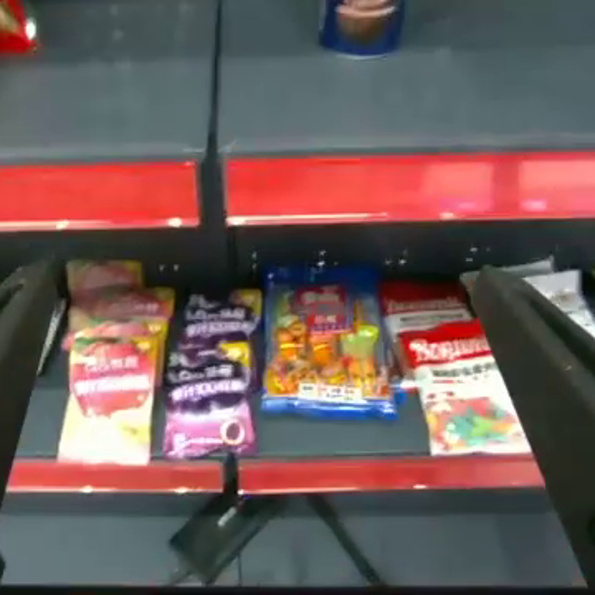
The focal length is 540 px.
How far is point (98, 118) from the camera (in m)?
0.36
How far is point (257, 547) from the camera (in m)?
0.92
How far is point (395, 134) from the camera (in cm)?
32.7
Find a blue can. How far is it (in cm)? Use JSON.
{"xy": [377, 38], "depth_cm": 40.0}
